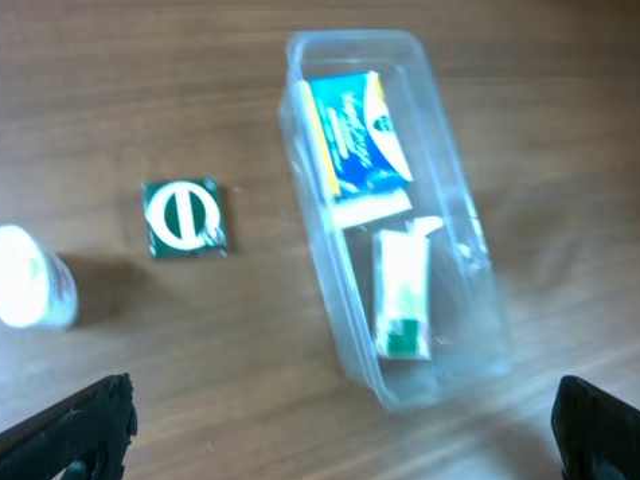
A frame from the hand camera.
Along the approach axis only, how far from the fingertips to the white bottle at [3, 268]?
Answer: Around 0.141 m
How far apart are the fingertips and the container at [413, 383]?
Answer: Around 0.360 m
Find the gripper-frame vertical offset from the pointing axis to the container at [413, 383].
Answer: 0.244 m down
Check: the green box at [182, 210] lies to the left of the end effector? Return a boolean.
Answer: True
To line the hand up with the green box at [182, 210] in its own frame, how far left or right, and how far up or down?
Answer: 0.140 m to the left; 0.066 m down
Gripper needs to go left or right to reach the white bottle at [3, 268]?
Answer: Left
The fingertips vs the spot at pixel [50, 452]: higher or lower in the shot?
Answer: Higher
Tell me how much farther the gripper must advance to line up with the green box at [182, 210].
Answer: Around 0.275 m
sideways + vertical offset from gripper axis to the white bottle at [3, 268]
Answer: 0.193 m to the left; 0.048 m down
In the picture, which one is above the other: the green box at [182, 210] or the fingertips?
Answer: The green box at [182, 210]
